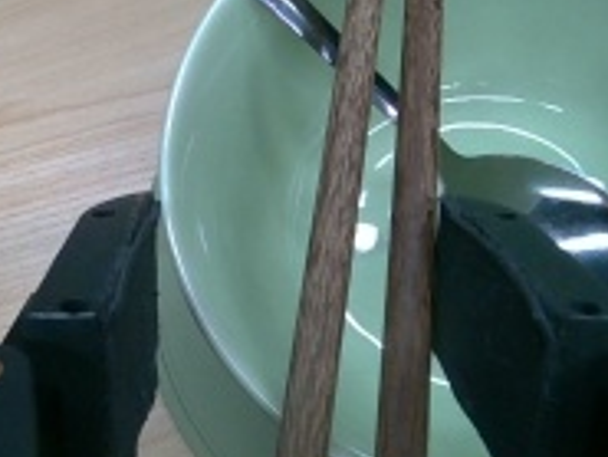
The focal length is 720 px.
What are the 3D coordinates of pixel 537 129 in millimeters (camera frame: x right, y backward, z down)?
(56, -180, -24)

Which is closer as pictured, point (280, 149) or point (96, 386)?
point (96, 386)

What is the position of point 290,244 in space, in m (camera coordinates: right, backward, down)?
(-0.003, -0.165, 0.004)

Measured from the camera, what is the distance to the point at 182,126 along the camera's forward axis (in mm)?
126

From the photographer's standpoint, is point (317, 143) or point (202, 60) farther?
point (317, 143)

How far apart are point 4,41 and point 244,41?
125 mm

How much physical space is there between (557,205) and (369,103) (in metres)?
0.053

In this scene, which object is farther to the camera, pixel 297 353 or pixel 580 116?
pixel 580 116

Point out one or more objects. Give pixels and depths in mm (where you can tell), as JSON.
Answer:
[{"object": "bowl", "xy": [244, 182], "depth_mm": 147}, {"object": "metal spoon", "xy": [557, 225]}]

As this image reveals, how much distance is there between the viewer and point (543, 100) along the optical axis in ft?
0.581

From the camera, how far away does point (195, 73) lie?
130mm

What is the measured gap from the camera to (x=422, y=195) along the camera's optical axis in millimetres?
102

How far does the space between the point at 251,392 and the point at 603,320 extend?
53 mm

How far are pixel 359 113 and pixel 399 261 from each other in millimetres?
24

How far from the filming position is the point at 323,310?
95 millimetres

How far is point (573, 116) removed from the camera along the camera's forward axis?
6.93 inches

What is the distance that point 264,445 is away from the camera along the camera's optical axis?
0.552 feet

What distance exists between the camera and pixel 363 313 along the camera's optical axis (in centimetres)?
16.9
